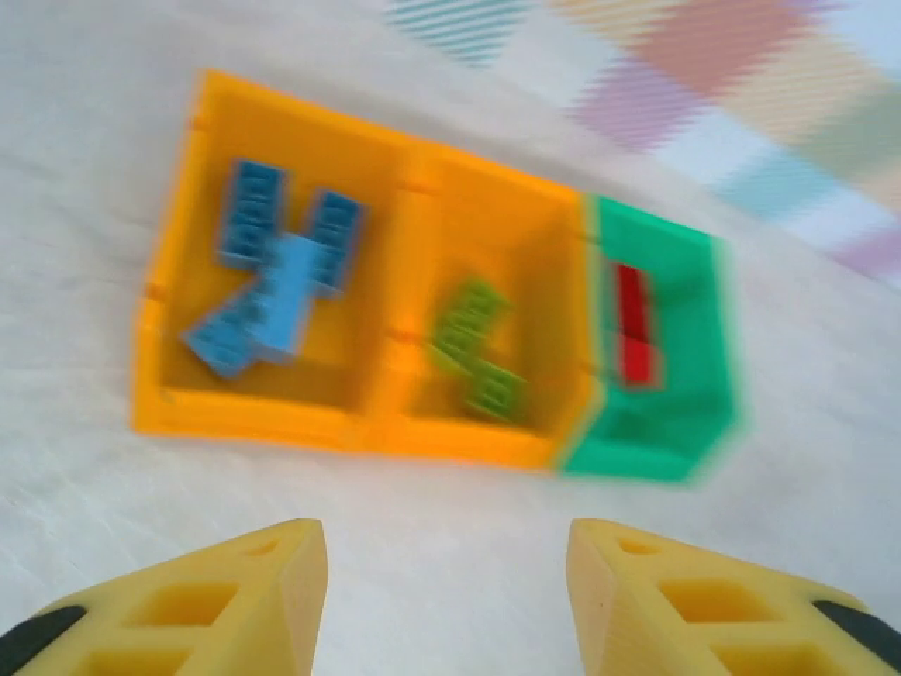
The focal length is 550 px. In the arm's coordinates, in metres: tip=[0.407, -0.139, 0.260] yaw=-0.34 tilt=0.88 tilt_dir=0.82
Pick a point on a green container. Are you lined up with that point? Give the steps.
Green container: at (652, 433)
Where the gripper would land if lowered vertically: (249, 535)
Error right in the image ≈ 0.288 m
Error up in the image ≈ 0.073 m
Image right, in the arm's axes = (cos(yaw), sin(yaw)) = (cos(-0.34), sin(-0.34)) = (0.943, -0.333)
Image up, in the arm's axes = (-sin(yaw), cos(yaw)) = (0.333, 0.943)
Move = error right × image right + error up × image up = 0.288 × (0.943, -0.333) + 0.073 × (0.333, 0.943) = (0.296, -0.027) m
Target = tip + move = (0.407, -0.139) + (0.296, -0.027) = (0.703, -0.166) m
Length of the move = √(0.296² + (-0.027)²) = 0.297 m
Lined up (within 0.02 m)? 0.297 ≥ 0.02, so no
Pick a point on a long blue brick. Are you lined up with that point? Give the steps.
Long blue brick: at (335, 217)
Where the gripper would land if lowered vertically: (249, 535)
Error right in the image ≈ 0.028 m
Error up in the image ≈ 0.189 m
Image right, in the arm's axes = (cos(yaw), sin(yaw)) = (cos(-0.34), sin(-0.34)) = (0.943, -0.333)
Image up, in the arm's axes = (-sin(yaw), cos(yaw)) = (0.333, 0.943)
Move = error right × image right + error up × image up = 0.028 × (0.943, -0.333) + 0.189 × (0.333, 0.943) = (0.089, 0.169) m
Target = tip + move = (0.407, -0.139) + (0.089, 0.169) = (0.496, 0.030) m
Length of the move = √(0.089² + 0.169²) = 0.191 m
Lined up (within 0.02 m)? 0.191 ≥ 0.02, so no
